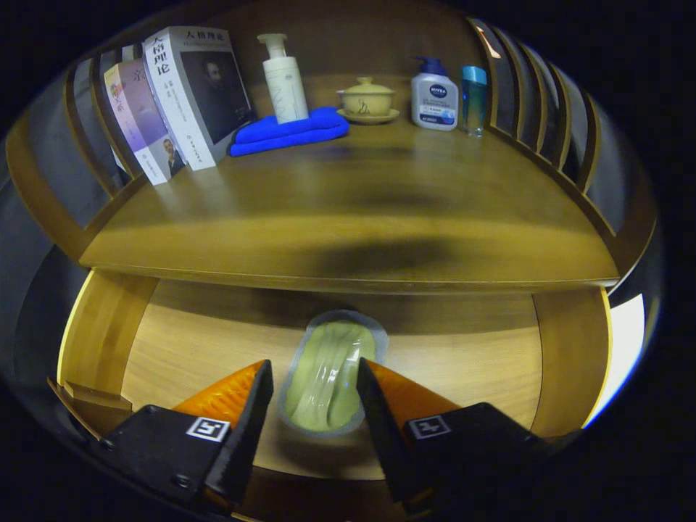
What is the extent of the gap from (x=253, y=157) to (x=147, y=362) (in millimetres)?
297

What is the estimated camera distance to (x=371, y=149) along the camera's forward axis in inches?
8.31

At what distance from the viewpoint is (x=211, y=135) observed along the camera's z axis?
194 millimetres

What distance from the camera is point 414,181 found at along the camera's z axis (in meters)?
0.17

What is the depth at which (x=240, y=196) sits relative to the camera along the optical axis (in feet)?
0.55

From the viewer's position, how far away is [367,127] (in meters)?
0.26

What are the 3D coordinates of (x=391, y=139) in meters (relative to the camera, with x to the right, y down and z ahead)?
(0.053, -0.155, 0.232)

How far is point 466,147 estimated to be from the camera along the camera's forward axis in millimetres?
227

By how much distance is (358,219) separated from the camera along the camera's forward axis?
0.14 meters

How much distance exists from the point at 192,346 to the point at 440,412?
242 millimetres

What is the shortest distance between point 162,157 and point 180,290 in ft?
0.64

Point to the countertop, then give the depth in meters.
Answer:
(355, 217), 0.144 meters

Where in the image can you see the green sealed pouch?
(330, 373)

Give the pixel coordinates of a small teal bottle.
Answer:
(474, 98)

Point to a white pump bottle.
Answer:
[284,80]

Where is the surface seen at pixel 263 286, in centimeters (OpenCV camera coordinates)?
(-4.6, 1.5, 12.2)

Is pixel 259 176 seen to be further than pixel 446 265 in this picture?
Yes

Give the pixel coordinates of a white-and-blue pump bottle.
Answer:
(435, 98)

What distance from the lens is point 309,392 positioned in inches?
5.64

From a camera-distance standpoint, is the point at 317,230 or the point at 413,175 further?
the point at 413,175

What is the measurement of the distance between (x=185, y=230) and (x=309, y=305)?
0.14 meters

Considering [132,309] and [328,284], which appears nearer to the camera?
[328,284]
